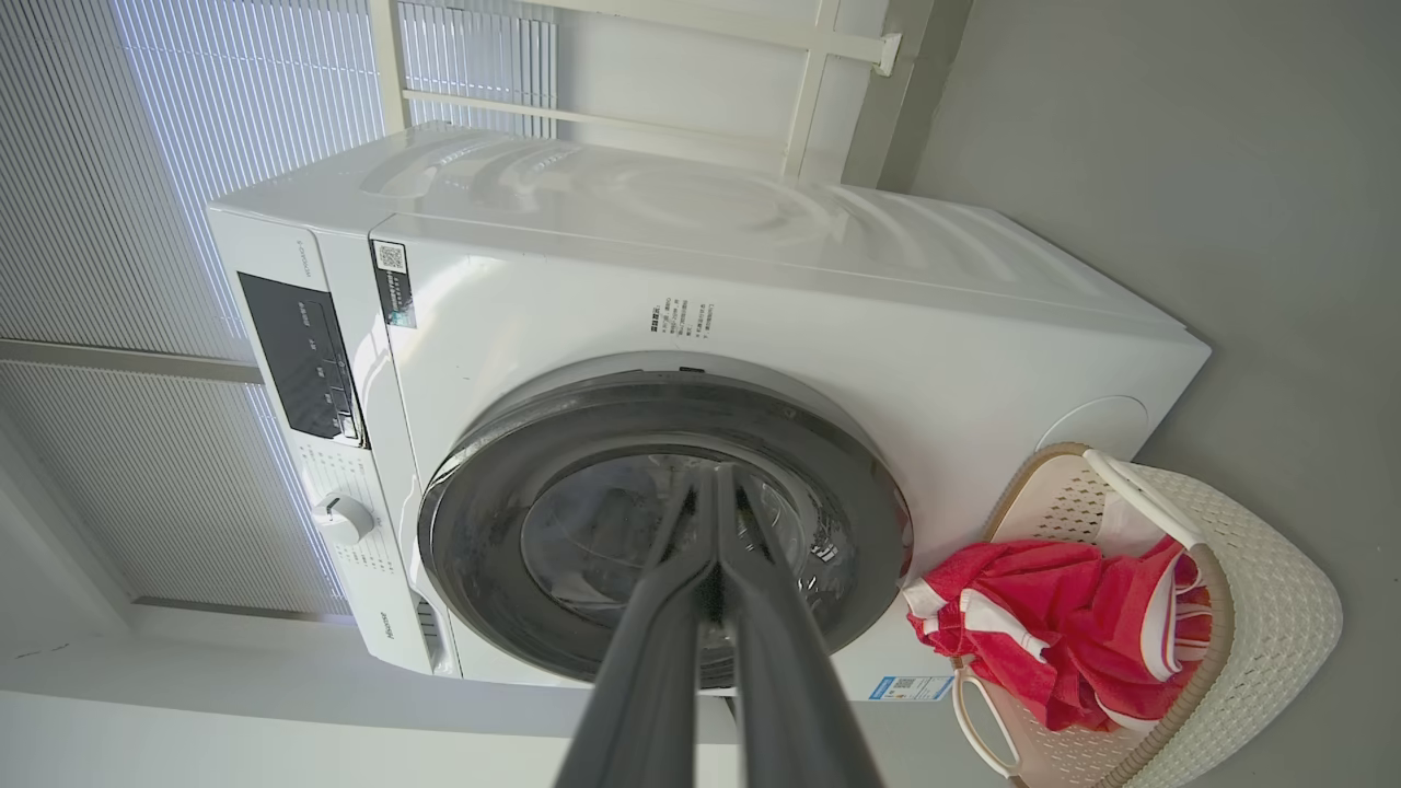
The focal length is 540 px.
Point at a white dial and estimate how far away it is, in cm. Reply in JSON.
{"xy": [343, 518], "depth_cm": 53.0}
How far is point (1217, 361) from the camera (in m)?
0.44
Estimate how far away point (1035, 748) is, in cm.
46.6
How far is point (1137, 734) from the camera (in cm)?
43.9
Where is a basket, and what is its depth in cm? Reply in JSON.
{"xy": [1276, 611], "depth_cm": 31.1}
